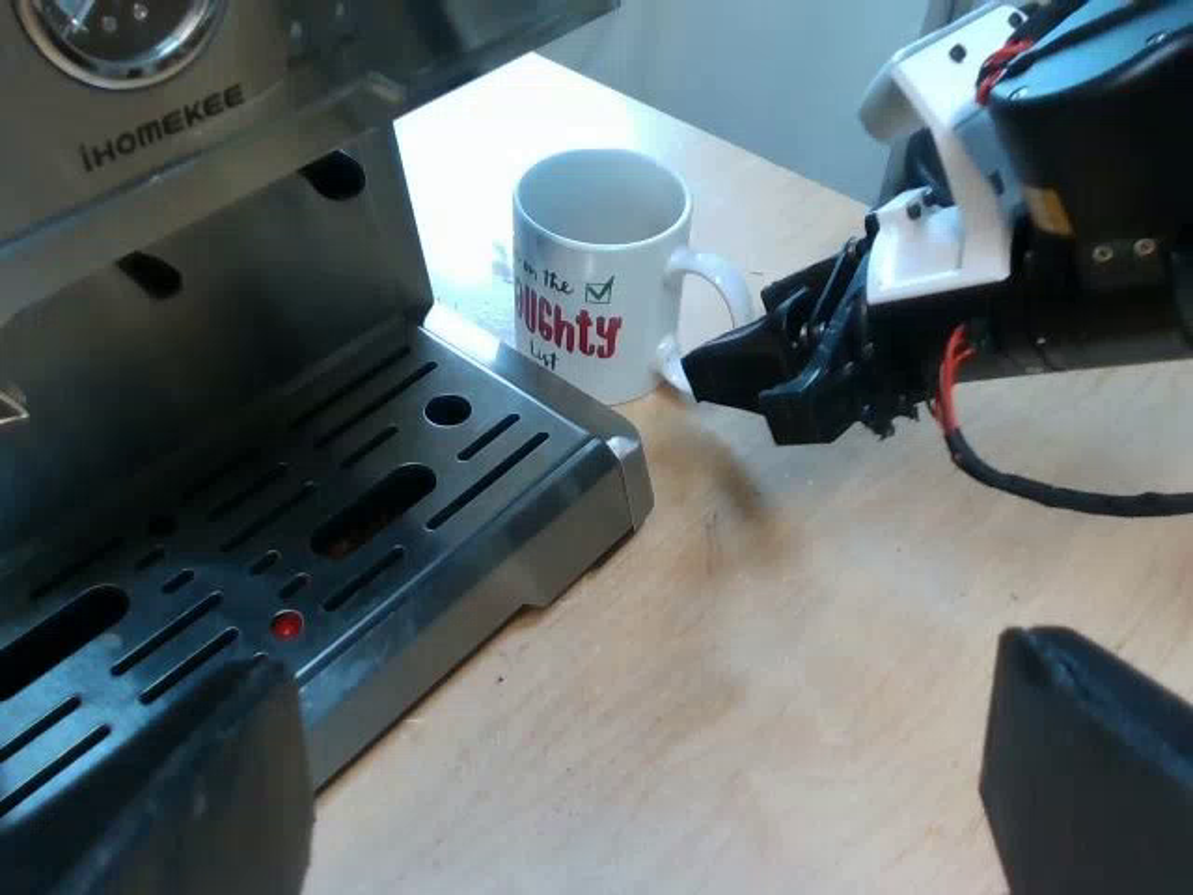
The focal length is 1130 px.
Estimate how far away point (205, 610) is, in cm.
38.9
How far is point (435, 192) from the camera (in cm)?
66.4
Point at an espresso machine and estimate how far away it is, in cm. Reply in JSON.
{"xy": [258, 474], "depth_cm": 43.1}
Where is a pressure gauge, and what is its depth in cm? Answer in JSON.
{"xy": [118, 45], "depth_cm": 22.0}
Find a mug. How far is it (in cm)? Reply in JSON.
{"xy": [603, 215], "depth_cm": 54.9}
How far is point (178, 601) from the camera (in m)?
0.389
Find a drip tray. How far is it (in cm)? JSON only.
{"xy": [362, 526], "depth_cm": 42.0}
